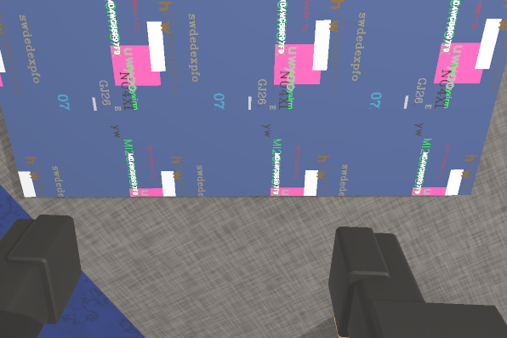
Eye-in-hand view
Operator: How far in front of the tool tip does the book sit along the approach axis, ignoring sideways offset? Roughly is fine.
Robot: 0.14 m
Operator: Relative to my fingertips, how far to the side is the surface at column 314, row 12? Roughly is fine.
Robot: Right 0.04 m
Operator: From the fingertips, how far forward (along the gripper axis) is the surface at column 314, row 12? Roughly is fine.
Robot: 0.14 m
